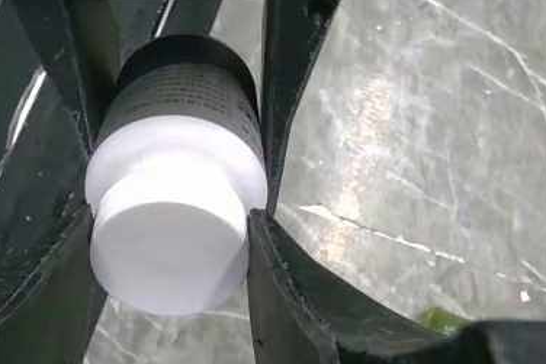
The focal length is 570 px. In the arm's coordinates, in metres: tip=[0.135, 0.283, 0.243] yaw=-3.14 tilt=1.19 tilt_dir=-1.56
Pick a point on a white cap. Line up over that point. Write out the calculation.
White cap: at (169, 247)
Where the gripper would land: (170, 224)
Error right in the image ≈ 0.001 m
Error up in the image ≈ -0.008 m
Image right, in the arm's axes = (cos(yaw), sin(yaw)) = (cos(-3.14), sin(-3.14)) = (-1.000, -0.002)
Image up, in the arm's axes = (-sin(yaw), cos(yaw)) = (0.002, -1.000)
Move = error right × image right + error up × image up = 0.001 × (-1.000, -0.002) + (-0.008) × (0.002, -1.000) = (-0.001, 0.008) m
Target = tip + move = (0.135, 0.283) + (-0.001, 0.008) = (0.134, 0.291) m
Distance to move = √((-0.001)² + 0.008²) = 0.008 m
Already lined up (within 0.02 m)? 0.008 < 0.02, so yes
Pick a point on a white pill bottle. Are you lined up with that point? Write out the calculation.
White pill bottle: at (174, 184)
Where the gripper would land: (170, 224)
Error right in the image ≈ 0.002 m
Error up in the image ≈ 0.005 m
Image right, in the arm's axes = (cos(yaw), sin(yaw)) = (cos(-3.14), sin(-3.14)) = (-1.000, -0.002)
Image up, in the arm's axes = (-sin(yaw), cos(yaw)) = (0.002, -1.000)
Move = error right × image right + error up × image up = 0.002 × (-1.000, -0.002) + 0.005 × (0.002, -1.000) = (-0.002, -0.005) m
Target = tip + move = (0.135, 0.283) + (-0.002, -0.005) = (0.133, 0.278) m
Distance to move = √((-0.002)² + (-0.005)²) = 0.005 m
Lined up (within 0.02 m)? 0.005 < 0.02, so yes
